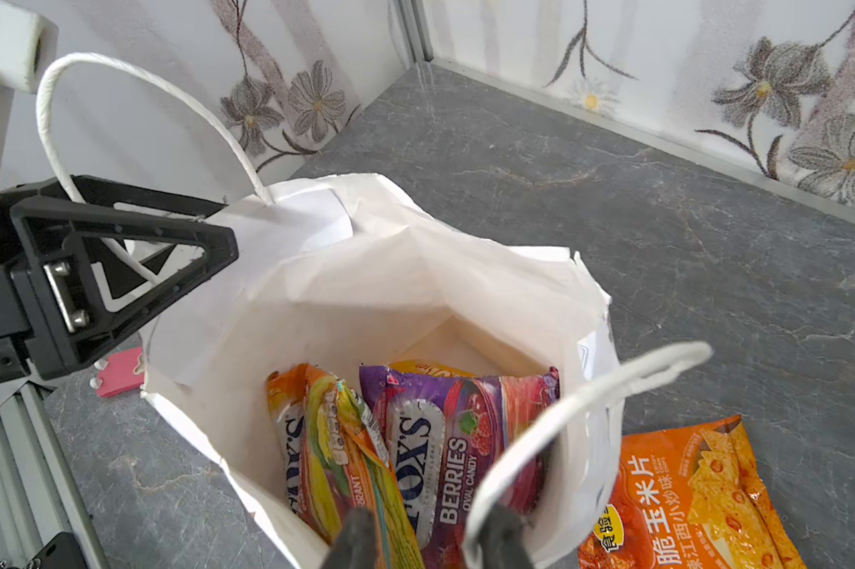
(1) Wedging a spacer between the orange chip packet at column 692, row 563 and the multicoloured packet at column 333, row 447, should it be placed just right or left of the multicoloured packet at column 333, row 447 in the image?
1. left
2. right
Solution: 2
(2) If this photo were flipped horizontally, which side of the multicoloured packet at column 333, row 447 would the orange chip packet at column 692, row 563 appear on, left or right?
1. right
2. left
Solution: 2
